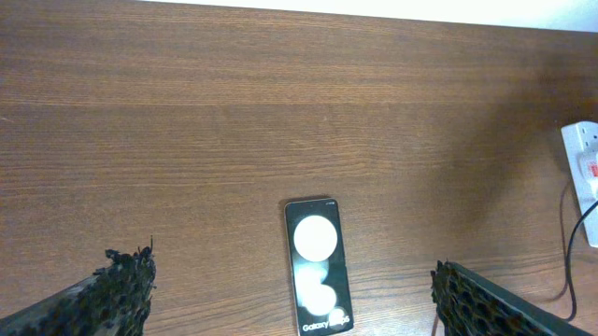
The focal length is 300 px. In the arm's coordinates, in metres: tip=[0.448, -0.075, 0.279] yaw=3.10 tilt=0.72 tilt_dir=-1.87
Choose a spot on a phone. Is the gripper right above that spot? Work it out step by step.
Phone: pixel (316, 248)
Going straight down, the gripper lands at: (247, 249)
Gap right in the picture ≈ 0.086 m
Gap up in the picture ≈ 0.001 m
Picture right, in the arm's axes = (cos(yaw), sin(yaw)) = (cos(3.10), sin(3.10)) = (-0.999, 0.042)
Picture up, in the arm's axes = (-sin(yaw), cos(yaw)) = (-0.042, -0.999)
Move = gap right · picture right + gap up · picture up = 0.086 · (-0.999, 0.042) + 0.001 · (-0.042, -0.999) = (-0.086, 0.003) m
Goal = tip + move = (0.448, -0.075) + (-0.086, 0.003) = (0.362, -0.072) m
Distance to move = √((-0.086)² + 0.003²) = 0.086 m
Lined up (within 0.02 m)? 0.086 ≥ 0.02, so no
